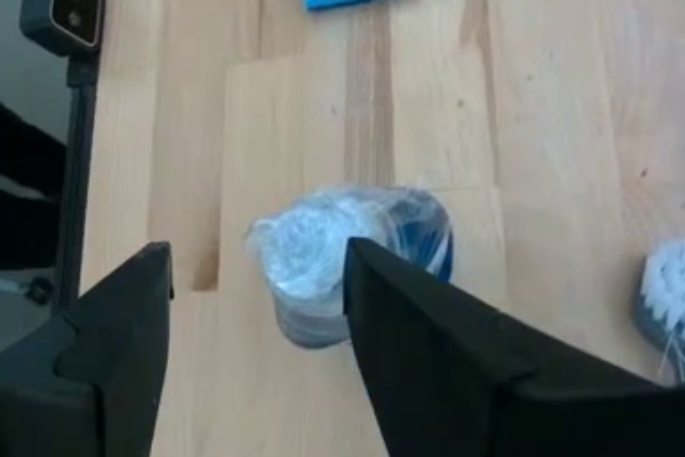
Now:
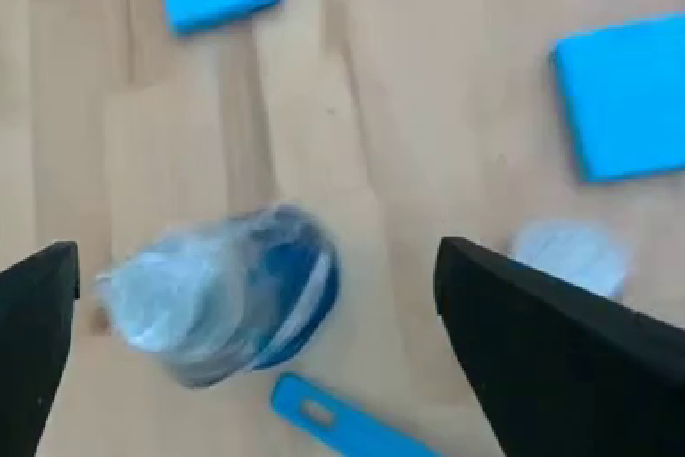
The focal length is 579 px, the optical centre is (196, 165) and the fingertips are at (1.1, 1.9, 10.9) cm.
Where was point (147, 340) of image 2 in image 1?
[295, 286]
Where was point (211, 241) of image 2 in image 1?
[363, 205]
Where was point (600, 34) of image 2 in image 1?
out of view
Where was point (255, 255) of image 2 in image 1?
[393, 227]
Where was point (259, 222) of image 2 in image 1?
[395, 198]
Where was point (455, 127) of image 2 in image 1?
[597, 133]
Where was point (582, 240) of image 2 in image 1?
out of view
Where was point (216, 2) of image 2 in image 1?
out of view
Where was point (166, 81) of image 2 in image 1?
[293, 55]
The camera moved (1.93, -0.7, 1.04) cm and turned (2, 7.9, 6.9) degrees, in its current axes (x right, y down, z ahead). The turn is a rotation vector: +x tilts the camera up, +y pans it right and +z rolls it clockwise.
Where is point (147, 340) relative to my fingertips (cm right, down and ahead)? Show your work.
In image 1: (295, 286)
Lens distortion: small
Without the rotation = (295, 286) rotated by (-2, -7.9, -6.9) degrees = (230, 297)
Shift in x = 230 - 147 = 83 px
Pixels from centre = 230 - 196 = 34 px
Depth = (focal length * move right - pixels from centre * move ahead) / shift = (579 * 1.93 - 34 * 1.04) / 83 = (1117.47 - 35.36) / 83 = 1082.11 / 83 = 13.0 cm
Right of the camera = (x - centre x) * depth / focal length = (147 - 196) * 13.0 / 579 = -1.1 cm
Down from the camera = (y - centre y) * depth / focal length = (340 - 165) * 13.0 / 579 = 3.9 cm
From the fingertips = (right, down, depth) - fingertips = (-1.1, 3.9, 13.0) - (1.1, 1.9, 10.9) = (-2.2, 2.0, 2.1) cm
If I closed now, would that point be between the fingertips? no
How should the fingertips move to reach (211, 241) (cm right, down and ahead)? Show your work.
In image 1: (363, 205)
Lens distortion: small
Without the rotation = (363, 205) rotated by (-2, -7.9, -6.9) degrees = (284, 209)
Shift in x = 284 - 211 = 73 px
Pixels from centre = 284 - 196 = 88 px
Depth = (focal length * move right - pixels from centre * move ahead) / shift = (579 * 1.93 - 88 * 1.04) / 73 = (1117.47 - 91.52) / 73 = 1025.95 / 73 = 14.1 cm
Right of the camera = (x - centre x) * depth / focal length = (211 - 196) * 14.1 / 579 = 0.4 cm
Down from the camera = (y - centre y) * depth / focal length = (241 - 165) * 14.1 / 579 = 1.9 cm
From the fingertips = (right, down, depth) - fingertips = (0.4, 1.9, 14.1) - (1.1, 1.9, 10.9) = (-0.7, 0.0, 3.2) cm
If I closed now, would that point be between the fingertips? no
